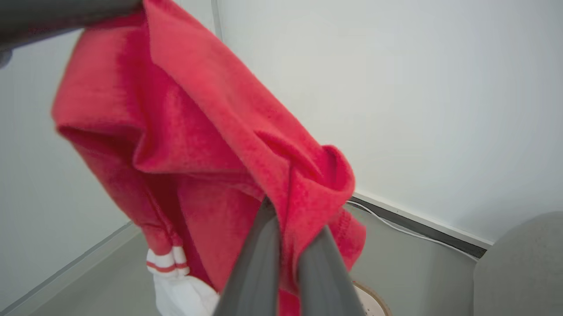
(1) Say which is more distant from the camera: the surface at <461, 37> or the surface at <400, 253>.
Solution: The surface at <400, 253>, by depth.
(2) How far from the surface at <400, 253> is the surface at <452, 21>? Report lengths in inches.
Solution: roughly 21.2in
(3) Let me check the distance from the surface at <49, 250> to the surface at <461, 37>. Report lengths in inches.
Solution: Roughly 34.7in in a straight line.
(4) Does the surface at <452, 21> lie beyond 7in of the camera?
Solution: Yep
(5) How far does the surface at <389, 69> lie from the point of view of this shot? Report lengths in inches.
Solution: I'd estimate 18.4in.
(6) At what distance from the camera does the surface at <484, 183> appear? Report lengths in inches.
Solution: Estimated at 17.0in.
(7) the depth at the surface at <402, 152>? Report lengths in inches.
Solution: It's 20.6in away.
